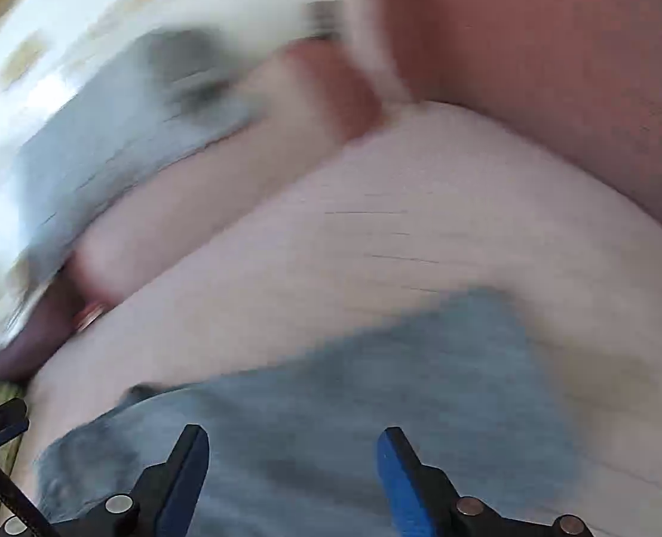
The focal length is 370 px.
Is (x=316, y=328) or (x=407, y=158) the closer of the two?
(x=316, y=328)

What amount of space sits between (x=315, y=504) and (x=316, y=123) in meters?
0.601

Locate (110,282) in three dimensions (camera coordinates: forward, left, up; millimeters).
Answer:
(747, 508, -15)

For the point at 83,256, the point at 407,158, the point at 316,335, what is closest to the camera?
the point at 316,335

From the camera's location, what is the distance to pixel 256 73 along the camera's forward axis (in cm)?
64.2

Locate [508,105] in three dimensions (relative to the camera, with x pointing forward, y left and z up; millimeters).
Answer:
(472, -270, 257)

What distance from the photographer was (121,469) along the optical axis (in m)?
0.285

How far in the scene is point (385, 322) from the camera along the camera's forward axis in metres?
0.293

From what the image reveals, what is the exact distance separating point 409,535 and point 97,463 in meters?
0.388

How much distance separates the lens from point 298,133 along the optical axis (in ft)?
2.085

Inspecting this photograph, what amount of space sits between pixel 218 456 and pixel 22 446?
675 mm

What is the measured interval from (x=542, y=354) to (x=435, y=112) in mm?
476

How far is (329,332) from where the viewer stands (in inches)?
12.52

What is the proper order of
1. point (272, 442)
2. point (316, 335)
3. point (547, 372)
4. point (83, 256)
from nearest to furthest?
point (547, 372)
point (272, 442)
point (316, 335)
point (83, 256)

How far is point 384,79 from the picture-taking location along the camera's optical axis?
0.614m

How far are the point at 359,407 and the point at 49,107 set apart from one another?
109.9 centimetres

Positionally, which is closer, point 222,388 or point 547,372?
point 547,372

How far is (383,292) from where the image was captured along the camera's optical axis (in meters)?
0.320

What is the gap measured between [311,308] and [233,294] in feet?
0.476

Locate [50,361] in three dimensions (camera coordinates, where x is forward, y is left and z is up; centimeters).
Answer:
(72.5, 72.3, -21.2)

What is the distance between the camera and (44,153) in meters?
0.671

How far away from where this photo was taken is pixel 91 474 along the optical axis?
0.293 meters

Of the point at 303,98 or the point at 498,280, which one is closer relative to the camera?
the point at 498,280
